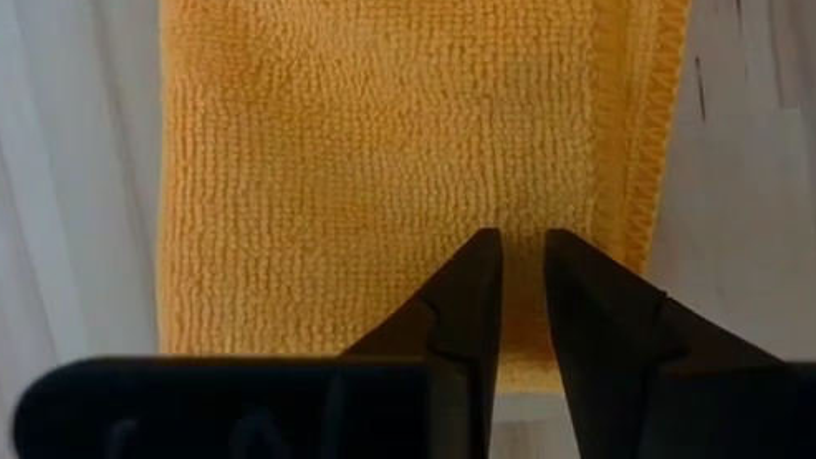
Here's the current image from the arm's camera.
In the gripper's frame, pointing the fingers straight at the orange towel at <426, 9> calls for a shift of 2 cm to the left and 5 cm up.
